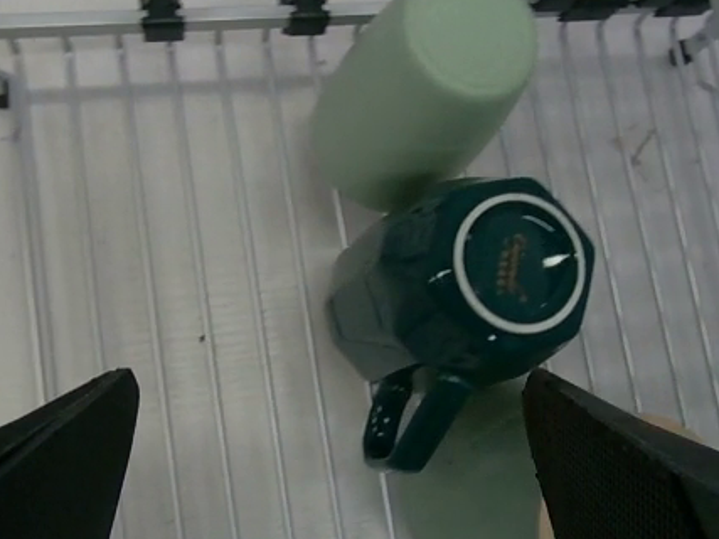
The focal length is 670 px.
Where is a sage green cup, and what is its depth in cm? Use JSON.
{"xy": [431, 78], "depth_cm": 23.0}
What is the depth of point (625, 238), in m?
0.41
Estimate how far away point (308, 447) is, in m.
0.35
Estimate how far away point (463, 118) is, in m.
0.24
